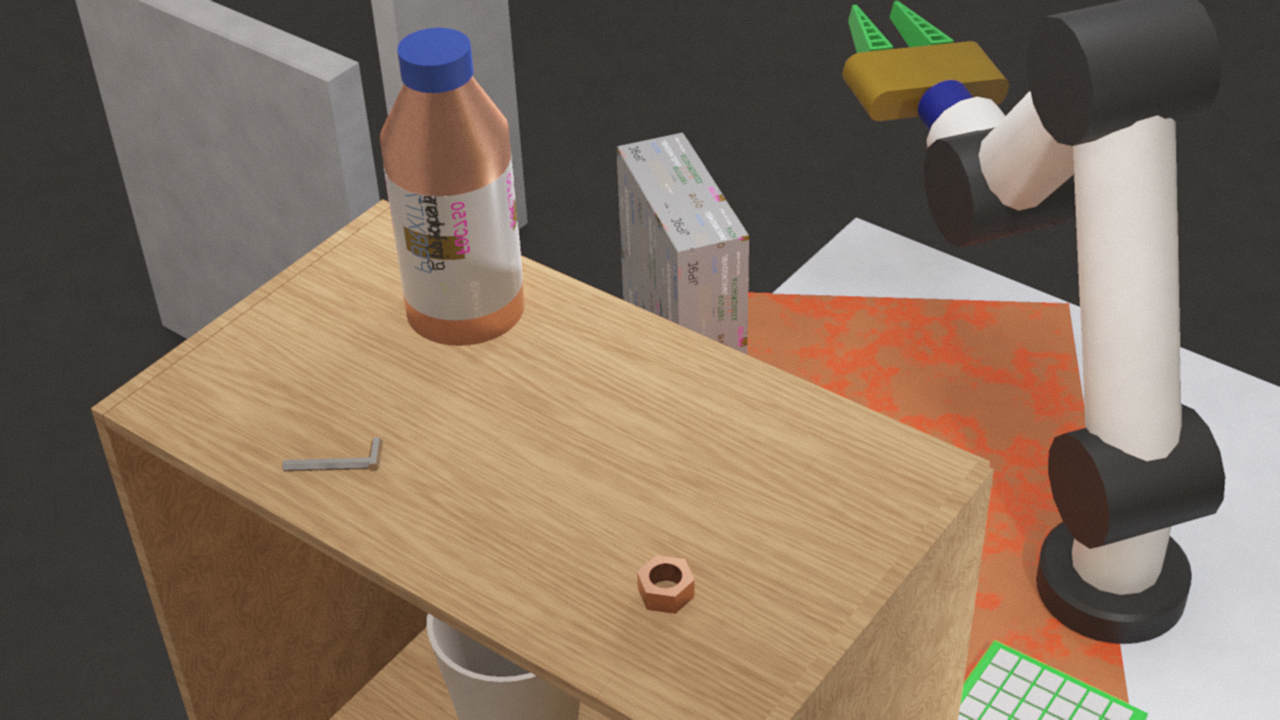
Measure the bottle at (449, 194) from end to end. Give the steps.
Real size ≈ 14.3 cm
Edges: (433, 28), (465, 345)
Size in pixels = √((465 − 433)² + (345 − 28)²) = 319 px
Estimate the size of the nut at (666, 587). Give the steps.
Real size ≈ 2.2 cm
Edges: (666, 557), (666, 612)
Size in pixels = 612 − 557 = 55 px
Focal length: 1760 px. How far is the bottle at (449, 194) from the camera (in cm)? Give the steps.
Depth = focal length × real size / size in pixels = 1760 × 14.3 / 319 = 78.9 cm
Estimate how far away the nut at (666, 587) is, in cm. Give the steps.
Depth = focal length × real size / size in pixels = 1760 × 2.2 / 55 = 70.4 cm
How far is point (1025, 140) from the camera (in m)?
1.344
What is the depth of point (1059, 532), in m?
1.459
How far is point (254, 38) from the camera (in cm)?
243.9
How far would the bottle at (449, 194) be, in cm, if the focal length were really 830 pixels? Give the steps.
Depth = focal length × real size / size in pixels = 830 × 14.3 / 319 = 37.2 cm
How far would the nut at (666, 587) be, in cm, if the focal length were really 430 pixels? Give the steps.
Depth = focal length × real size / size in pixels = 430 × 2.2 / 55 = 17.2 cm
